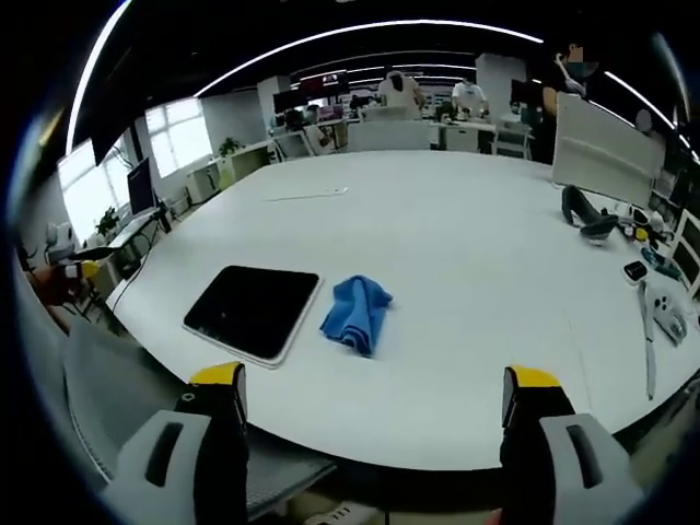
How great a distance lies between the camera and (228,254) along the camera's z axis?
1.500 feet

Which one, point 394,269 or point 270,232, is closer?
point 394,269

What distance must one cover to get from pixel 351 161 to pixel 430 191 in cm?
50.0

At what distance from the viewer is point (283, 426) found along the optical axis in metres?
0.186

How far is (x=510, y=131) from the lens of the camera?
2.212 m

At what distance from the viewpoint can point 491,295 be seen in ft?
0.936

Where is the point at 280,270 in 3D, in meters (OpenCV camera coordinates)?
(-0.140, 0.007, 0.377)

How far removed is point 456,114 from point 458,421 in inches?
145.62

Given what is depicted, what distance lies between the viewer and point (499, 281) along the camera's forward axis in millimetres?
302

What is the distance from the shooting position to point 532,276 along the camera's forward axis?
0.981 feet

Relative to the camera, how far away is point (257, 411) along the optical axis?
0.198 meters

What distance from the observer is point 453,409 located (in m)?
0.183

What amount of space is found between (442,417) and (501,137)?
3.334m

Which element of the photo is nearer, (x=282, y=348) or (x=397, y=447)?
(x=397, y=447)

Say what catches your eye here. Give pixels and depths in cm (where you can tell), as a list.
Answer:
- mirror (254, 312)
- table (470, 273): 32.4 cm
- cloth (358, 312): 26.2 cm

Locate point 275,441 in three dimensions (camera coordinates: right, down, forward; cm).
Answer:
(-9.0, 17.9, 17.3)

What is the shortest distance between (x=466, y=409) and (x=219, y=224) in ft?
2.436

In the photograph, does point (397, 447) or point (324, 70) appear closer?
point (397, 447)
